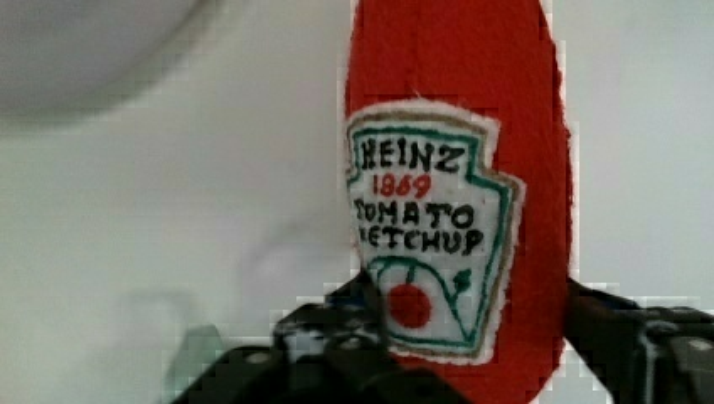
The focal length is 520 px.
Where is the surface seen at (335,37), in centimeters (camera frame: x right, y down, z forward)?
(-1.4, -7.3, 24.1)

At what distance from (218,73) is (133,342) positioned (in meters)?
0.13

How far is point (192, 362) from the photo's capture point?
230 mm

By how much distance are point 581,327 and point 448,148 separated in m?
0.07

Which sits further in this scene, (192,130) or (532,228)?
(192,130)

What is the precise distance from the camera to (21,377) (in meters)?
0.24

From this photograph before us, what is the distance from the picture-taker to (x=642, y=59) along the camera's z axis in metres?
0.24

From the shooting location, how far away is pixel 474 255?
137 mm

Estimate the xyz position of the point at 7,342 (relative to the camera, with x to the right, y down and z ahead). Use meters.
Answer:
(-0.166, 0.068, 0.240)

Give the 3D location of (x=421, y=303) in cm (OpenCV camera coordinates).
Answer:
(1.5, 2.9, 14.1)

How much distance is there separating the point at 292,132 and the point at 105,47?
0.324ft

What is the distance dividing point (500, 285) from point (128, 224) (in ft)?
0.59

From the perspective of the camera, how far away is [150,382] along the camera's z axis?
23.0 centimetres

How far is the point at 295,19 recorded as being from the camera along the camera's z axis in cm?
24.4

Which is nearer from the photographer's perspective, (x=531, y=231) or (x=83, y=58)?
(x=531, y=231)

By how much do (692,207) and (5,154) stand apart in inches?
12.46

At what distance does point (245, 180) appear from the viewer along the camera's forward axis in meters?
0.24

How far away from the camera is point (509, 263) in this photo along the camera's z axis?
0.455 feet

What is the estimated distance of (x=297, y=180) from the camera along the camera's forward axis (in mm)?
236

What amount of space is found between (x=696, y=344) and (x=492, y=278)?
0.05m

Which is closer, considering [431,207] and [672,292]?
[431,207]
